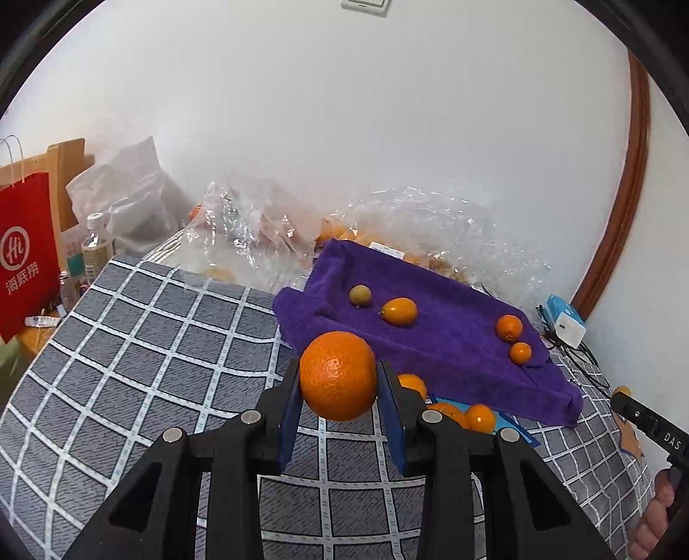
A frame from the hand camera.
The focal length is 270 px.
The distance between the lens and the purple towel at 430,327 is 31.4 cm.
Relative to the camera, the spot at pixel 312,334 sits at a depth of 20.1 cm.
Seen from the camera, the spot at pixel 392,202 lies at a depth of 41.7 cm.
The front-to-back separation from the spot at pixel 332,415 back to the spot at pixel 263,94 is 27.5 cm.
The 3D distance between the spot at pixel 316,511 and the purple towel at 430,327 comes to 25.0 cm.
